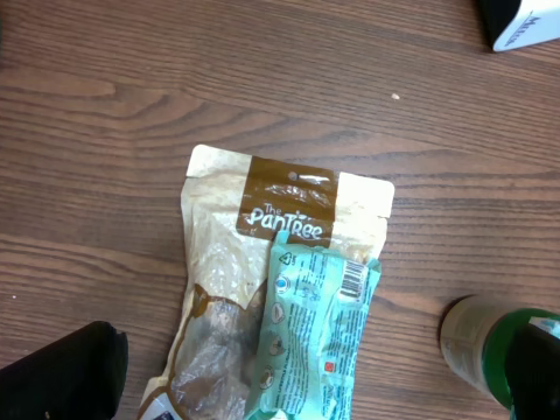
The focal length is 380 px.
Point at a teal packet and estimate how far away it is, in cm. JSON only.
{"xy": [321, 285], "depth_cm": 24.9}
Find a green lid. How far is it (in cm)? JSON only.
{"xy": [495, 372], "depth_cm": 21.7}
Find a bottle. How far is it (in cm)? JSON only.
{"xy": [482, 322], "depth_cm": 24.4}
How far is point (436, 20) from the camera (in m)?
0.318
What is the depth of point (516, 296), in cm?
30.8
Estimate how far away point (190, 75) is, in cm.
29.2
